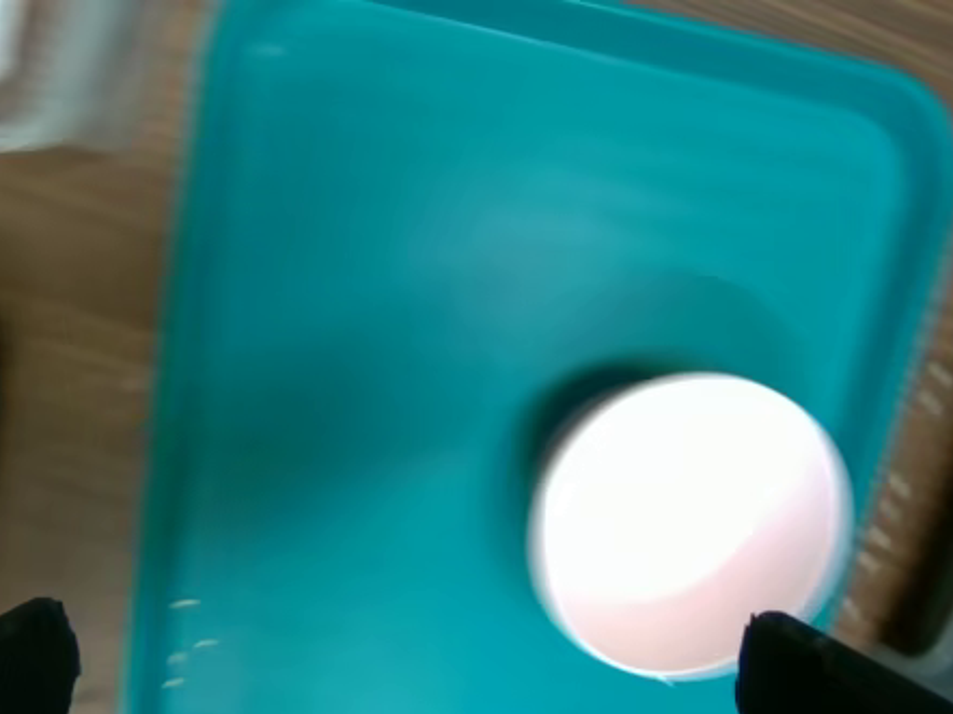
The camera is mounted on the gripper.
The sideways correction needed to align the end effector with the teal tray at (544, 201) is 5 centimeters to the right.
The gap between the jaw tips and the pink bowl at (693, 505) is about 24 centimeters.
Moving straight along its axis, the tool tip reaches the level of the teal tray after 21 centimeters.
